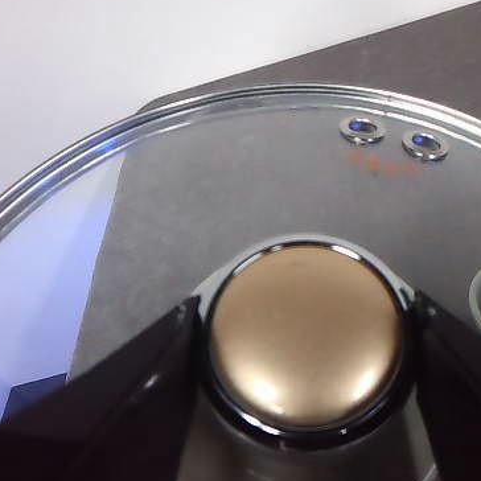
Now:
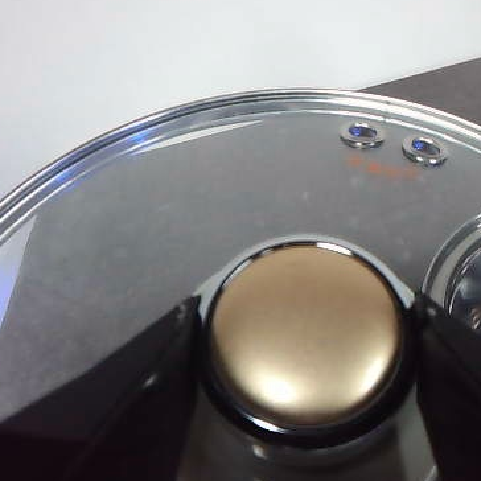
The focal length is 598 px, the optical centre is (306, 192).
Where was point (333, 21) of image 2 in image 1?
out of view
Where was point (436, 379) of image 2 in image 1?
on the gripper
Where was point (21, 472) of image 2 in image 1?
on the gripper
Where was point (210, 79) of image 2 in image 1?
[292, 6]
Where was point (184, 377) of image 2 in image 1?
on the gripper
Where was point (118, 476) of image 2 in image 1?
on the gripper
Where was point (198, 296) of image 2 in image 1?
on the gripper
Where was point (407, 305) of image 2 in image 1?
on the gripper
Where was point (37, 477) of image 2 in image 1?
on the gripper
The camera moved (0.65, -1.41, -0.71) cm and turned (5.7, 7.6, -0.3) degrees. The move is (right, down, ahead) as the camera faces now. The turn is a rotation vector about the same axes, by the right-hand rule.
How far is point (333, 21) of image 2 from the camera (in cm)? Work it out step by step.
In image 1: out of view, so can't triangulate
Depth: about 82.0 cm
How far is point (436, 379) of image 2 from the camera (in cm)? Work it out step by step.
In image 1: it moves with the camera, so can't triangulate
Depth: about 10.8 cm
